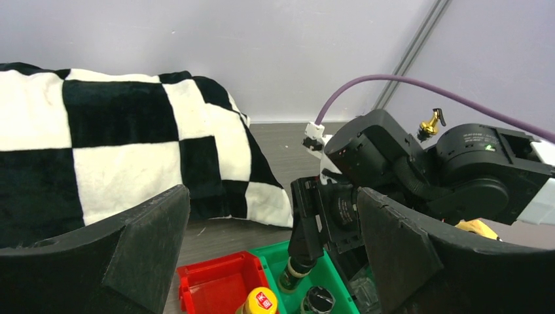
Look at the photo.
How far must you still advance to be level with the red tray at (x=220, y=279)? Use cm. Roughly is fine. Reply in plain English.
7 cm more.
how far r the fingers from the green tray at (x=272, y=254)
Use cm. Roughly is fine. Reply in plain English.
Close to 39 cm.
Is the short dark black-capped bottle at (x=299, y=266) found on the right side of the jaws from the camera's view? (Y/N)
Y
Distance between end-effector fingertips and the red label? Use cm. Roughly is fine. Reply in plain English.
I estimate 20 cm.
Identify whether the red tray at (x=220, y=279) is left or right of the gripper in the image. Reply in plain English.
It's left for the red tray at (x=220, y=279).
Would the hand remain short of the short dark black-capped bottle at (x=299, y=266) following a 12 cm forward move along its axis? (Y/N)
N
